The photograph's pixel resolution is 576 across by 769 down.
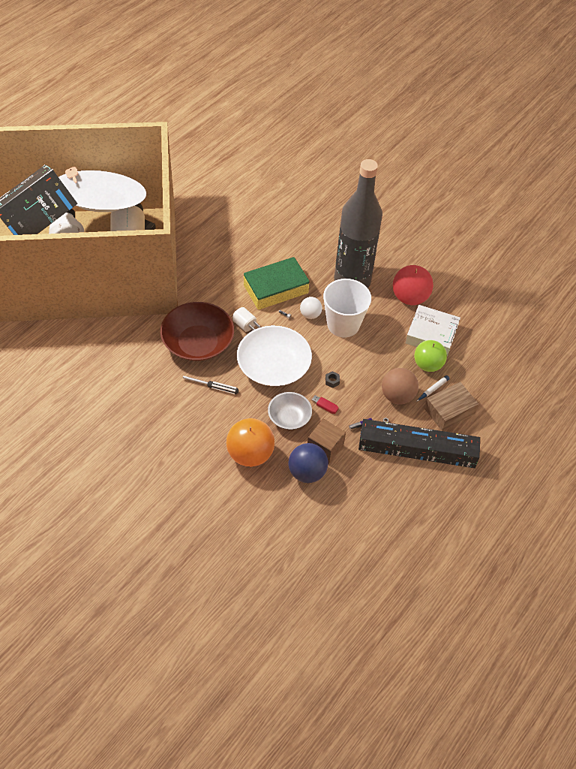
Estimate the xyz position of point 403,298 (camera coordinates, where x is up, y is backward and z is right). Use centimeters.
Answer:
(16.8, -177.7, 22.6)

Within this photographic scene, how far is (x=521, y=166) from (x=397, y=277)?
0.511m

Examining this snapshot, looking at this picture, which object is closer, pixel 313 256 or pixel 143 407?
pixel 143 407

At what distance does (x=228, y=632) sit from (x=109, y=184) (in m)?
0.916

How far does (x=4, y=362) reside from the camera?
1696 millimetres

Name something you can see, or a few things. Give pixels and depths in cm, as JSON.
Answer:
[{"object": "sponge", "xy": [276, 283], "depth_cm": 178.4}, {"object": "plug", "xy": [325, 404], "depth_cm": 165.8}]

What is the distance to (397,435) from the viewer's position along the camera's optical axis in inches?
62.65

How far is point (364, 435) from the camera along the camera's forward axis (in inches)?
62.55

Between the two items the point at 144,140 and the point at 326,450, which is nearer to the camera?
the point at 326,450

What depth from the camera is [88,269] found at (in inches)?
65.05

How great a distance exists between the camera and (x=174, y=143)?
2061 mm

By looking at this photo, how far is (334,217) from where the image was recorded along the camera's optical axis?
194.6 cm

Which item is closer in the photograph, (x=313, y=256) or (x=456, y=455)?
(x=456, y=455)

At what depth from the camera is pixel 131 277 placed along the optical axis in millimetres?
1681

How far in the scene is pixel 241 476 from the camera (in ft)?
5.174

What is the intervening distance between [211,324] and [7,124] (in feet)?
2.478

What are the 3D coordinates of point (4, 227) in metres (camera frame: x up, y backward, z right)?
(0.326, -1.888, -0.589)

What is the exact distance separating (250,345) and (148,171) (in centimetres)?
43.6
